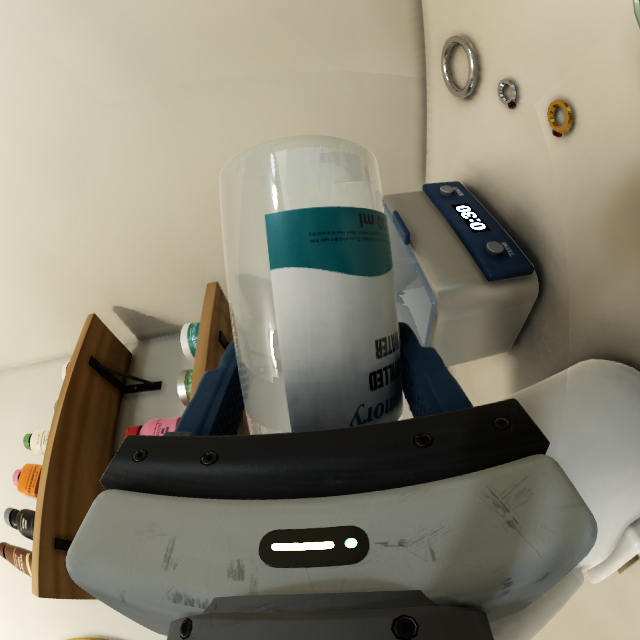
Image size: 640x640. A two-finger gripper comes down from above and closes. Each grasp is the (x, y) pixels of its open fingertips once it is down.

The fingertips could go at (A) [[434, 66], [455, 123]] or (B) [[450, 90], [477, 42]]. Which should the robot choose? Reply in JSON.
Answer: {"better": "B", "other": "misses"}

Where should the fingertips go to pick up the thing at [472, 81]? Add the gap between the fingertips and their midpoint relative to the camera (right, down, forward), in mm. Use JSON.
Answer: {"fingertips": [[459, 28], [463, 104]], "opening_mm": 90, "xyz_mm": [151, -269, 238]}

